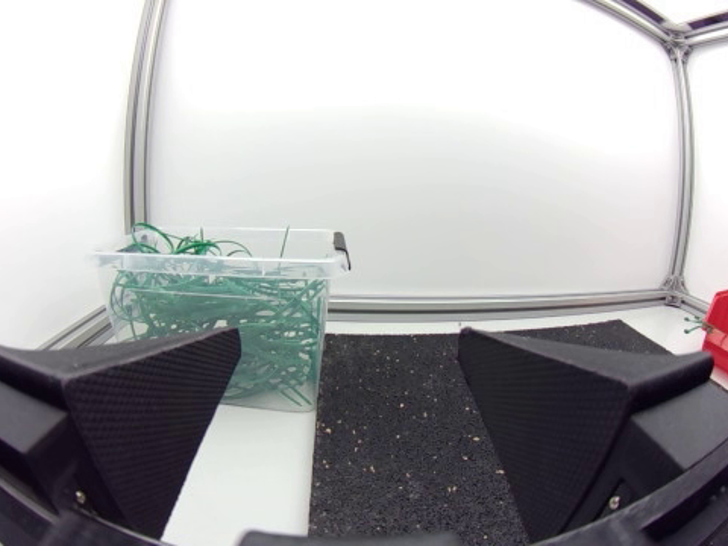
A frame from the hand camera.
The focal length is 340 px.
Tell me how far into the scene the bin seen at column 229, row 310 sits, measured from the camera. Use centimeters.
Close to 30.4 centimeters.

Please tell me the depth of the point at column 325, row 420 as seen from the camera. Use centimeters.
About 32.6 centimeters.

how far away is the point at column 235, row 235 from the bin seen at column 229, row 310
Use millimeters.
It comes to 170 millimeters.

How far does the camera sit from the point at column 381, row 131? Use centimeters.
Roughly 57.6 centimeters.

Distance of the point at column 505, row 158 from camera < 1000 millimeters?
yep

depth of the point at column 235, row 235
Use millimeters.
That's 443 millimeters.

